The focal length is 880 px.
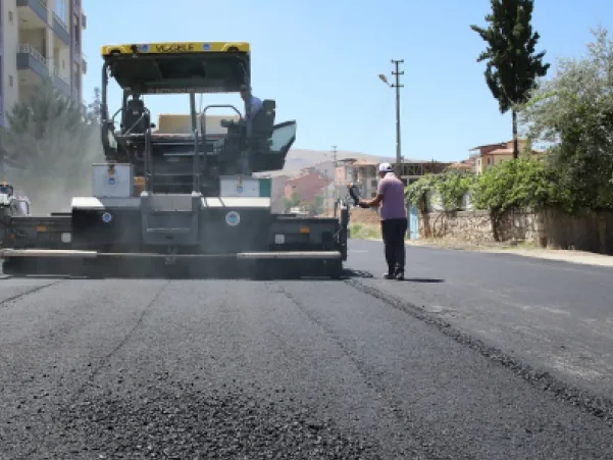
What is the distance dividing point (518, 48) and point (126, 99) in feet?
91.8

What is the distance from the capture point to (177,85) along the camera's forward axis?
40.3 feet

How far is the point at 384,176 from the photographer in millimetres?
12484

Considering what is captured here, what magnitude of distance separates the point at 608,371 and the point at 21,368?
3.63 metres

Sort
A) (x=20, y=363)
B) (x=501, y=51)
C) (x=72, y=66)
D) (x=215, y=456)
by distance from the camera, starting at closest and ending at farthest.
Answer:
1. (x=215, y=456)
2. (x=20, y=363)
3. (x=501, y=51)
4. (x=72, y=66)

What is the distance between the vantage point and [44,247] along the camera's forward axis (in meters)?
11.6

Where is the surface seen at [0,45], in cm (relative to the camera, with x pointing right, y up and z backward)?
(-1202, 726, -3389)

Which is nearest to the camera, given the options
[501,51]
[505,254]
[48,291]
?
[48,291]

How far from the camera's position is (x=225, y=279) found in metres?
11.6

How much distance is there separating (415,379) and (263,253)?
6.57 meters

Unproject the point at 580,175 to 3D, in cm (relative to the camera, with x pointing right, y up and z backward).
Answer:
(795, 157, -2638)

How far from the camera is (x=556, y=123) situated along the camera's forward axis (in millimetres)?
26471

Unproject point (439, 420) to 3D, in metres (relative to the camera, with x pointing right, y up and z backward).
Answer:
(0.62, -0.90, -4.22)

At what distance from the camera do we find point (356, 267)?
50.2 feet

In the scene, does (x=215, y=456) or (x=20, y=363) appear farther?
(x=20, y=363)

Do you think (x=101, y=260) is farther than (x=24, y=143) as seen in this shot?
No

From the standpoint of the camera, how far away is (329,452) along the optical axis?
12.0 ft

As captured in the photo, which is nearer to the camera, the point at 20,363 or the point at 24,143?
the point at 20,363

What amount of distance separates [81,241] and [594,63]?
20017 mm

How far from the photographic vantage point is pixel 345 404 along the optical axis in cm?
447

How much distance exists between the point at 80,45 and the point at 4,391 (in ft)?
153

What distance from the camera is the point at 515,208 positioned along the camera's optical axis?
100 ft

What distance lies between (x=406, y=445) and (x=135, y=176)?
28.1 ft
